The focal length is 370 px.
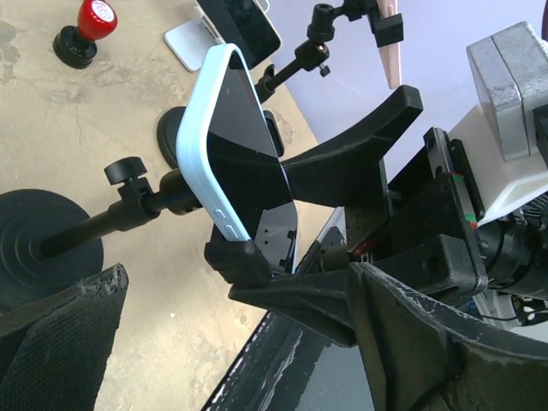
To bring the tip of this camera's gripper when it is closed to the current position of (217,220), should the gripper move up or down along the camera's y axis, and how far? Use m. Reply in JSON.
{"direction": "up", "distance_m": 0.020}

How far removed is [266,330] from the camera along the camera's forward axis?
1.626 feet

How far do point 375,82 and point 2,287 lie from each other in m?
0.709

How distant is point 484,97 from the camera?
153 millimetres

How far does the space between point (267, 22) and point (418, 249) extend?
48.1 centimetres

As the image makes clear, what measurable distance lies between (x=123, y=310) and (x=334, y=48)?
644mm

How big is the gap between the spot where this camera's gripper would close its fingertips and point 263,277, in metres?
0.037

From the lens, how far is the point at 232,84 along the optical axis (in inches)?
6.30

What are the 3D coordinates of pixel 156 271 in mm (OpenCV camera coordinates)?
(-130, 72, 400)

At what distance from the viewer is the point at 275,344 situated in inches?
19.51

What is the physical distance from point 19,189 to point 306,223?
458 mm

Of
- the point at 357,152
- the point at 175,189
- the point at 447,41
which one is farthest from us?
the point at 447,41

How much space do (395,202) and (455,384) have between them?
162 millimetres

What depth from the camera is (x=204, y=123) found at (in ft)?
0.432

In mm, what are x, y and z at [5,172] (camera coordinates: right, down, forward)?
(-238, -29, 316)

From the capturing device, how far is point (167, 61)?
525 millimetres

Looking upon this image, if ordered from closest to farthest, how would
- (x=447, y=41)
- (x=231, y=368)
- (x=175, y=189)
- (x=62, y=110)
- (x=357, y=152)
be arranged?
(x=175, y=189) → (x=357, y=152) → (x=62, y=110) → (x=231, y=368) → (x=447, y=41)

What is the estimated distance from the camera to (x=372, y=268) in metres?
0.141

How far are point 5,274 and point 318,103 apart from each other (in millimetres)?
689

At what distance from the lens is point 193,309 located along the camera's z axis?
0.420 m

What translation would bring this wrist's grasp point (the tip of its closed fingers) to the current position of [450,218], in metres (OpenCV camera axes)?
(0.093, -0.020, 0.022)

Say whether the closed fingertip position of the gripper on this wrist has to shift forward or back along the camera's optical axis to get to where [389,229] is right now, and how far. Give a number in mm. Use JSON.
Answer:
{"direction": "forward", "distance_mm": 76}

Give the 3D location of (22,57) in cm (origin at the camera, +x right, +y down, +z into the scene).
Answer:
(-25.5, -14.9, 36.2)

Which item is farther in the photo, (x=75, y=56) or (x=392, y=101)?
(x=75, y=56)

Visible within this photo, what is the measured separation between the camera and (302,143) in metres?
0.761

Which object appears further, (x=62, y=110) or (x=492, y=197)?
(x=62, y=110)

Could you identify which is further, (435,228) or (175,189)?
(175,189)
